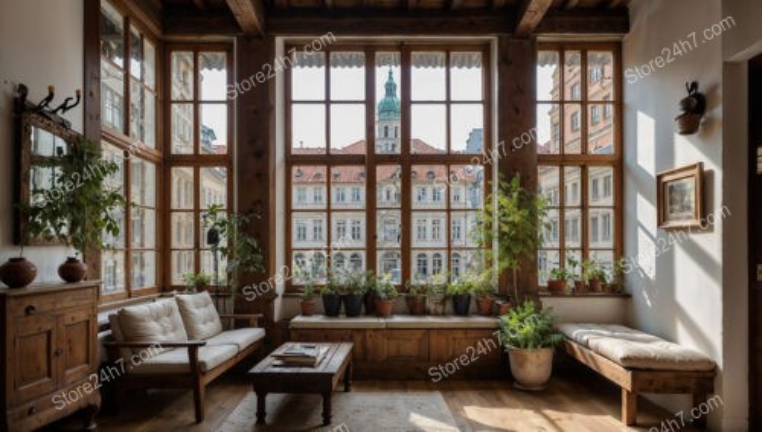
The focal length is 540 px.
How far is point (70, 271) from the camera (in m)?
3.63
